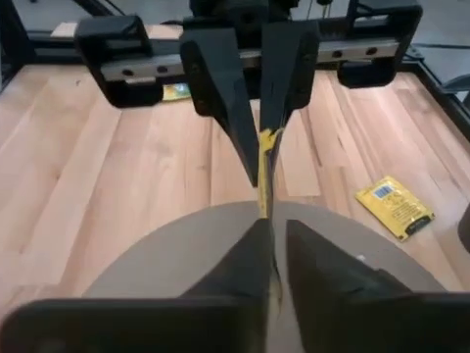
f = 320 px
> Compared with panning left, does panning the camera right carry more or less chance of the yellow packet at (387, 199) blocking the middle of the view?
More.
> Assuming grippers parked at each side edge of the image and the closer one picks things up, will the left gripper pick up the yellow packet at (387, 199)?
No.
